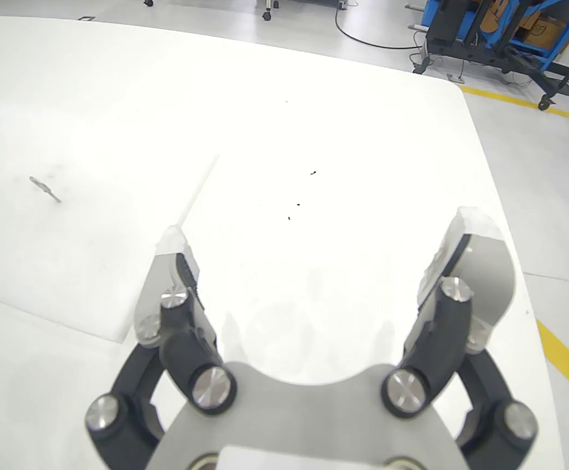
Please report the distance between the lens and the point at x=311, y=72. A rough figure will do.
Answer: The depth is 38 cm.
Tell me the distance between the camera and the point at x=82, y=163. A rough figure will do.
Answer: Roughly 27 cm from the viewpoint.
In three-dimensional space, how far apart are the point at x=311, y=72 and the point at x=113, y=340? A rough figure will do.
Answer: Close to 41 cm.
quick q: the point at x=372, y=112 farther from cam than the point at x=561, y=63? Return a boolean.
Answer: False
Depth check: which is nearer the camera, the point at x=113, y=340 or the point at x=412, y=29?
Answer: Closer: the point at x=113, y=340
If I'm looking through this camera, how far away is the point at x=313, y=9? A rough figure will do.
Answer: Around 221 cm.
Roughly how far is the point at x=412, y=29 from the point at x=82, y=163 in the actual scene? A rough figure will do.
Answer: 306 cm
